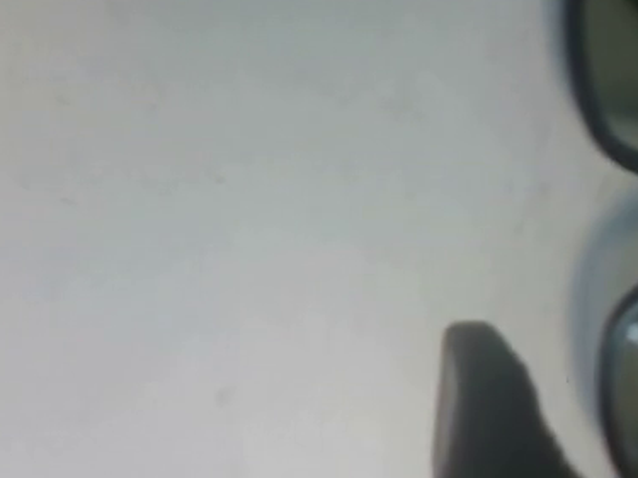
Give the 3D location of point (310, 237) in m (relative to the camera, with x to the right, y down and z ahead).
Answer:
(-0.002, 0.000, 0.227)

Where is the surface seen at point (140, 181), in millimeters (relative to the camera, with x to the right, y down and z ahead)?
(-38, -12, 219)

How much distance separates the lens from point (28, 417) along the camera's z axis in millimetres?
229

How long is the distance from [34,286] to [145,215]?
0.095 feet

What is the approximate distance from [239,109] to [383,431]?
8.2cm

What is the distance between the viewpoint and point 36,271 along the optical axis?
22.2cm

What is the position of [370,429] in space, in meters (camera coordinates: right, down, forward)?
(0.012, 0.044, 0.240)

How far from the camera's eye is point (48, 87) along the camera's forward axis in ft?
0.696

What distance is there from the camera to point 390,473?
24.3cm

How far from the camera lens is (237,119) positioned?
0.718 ft

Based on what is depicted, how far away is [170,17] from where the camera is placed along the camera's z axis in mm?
212

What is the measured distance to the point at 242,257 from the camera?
0.226 m

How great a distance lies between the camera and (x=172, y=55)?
0.214 meters

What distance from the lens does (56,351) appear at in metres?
0.226
